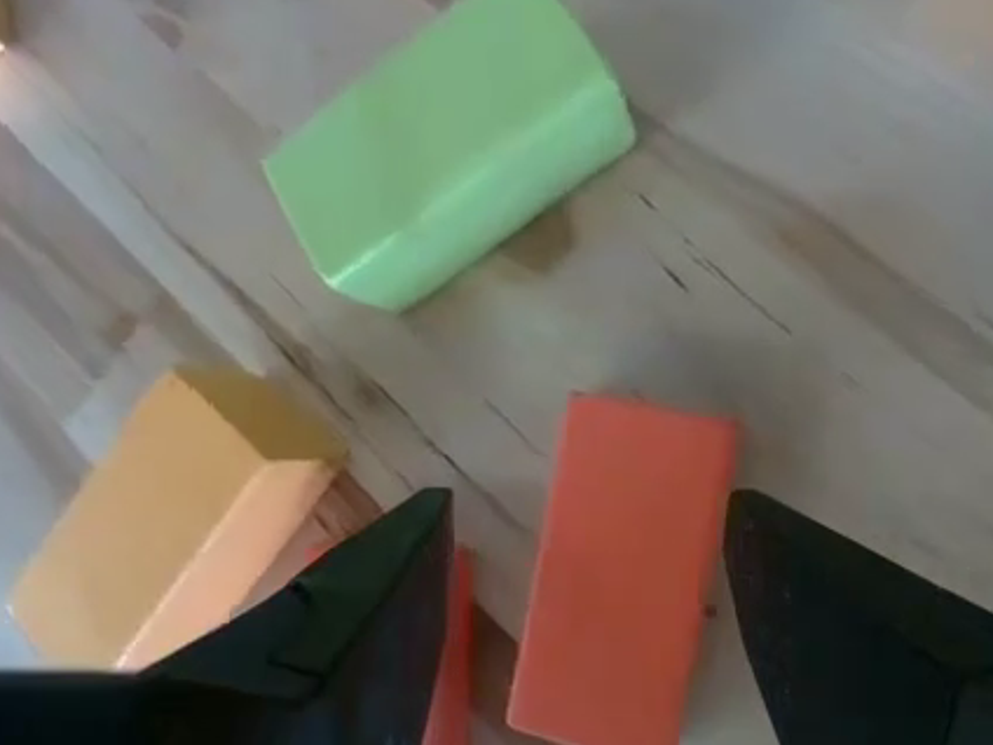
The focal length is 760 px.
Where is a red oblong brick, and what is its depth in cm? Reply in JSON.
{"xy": [626, 565], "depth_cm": 12.5}
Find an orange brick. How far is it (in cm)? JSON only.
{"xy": [179, 518], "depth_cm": 13.9}
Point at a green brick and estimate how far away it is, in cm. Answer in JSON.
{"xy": [450, 144], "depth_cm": 12.6}
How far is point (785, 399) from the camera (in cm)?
13.6
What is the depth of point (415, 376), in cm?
15.7
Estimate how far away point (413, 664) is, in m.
0.081
